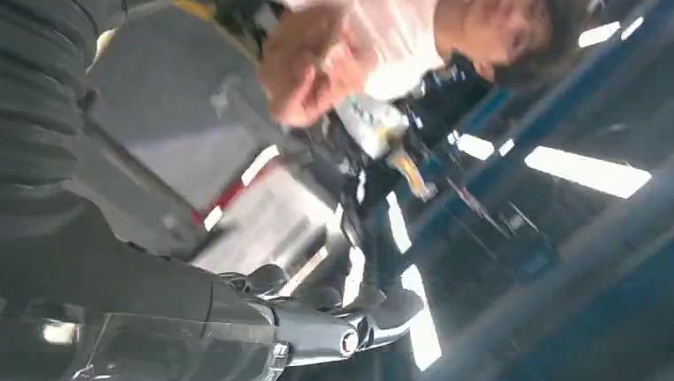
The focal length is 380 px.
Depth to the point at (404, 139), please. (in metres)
2.10
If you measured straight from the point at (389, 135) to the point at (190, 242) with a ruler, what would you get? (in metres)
1.19
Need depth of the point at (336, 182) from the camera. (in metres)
6.41
